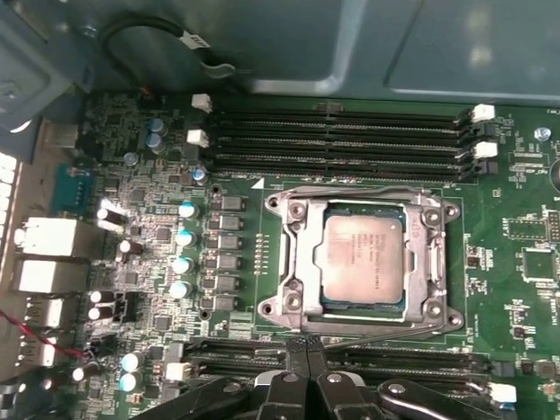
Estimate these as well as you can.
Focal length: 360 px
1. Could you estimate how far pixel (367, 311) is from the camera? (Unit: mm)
Somewhere near 177 mm.
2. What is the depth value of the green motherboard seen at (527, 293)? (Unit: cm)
The depth is 17.9 cm.
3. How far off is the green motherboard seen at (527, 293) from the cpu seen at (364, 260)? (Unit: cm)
About 8.6 cm apart.
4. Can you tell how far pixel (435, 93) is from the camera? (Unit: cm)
Pixel (435, 93) sits about 19.5 cm away.
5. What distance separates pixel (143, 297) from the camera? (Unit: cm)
Pixel (143, 297) sits about 18.5 cm away.
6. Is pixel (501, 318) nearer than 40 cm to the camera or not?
Yes
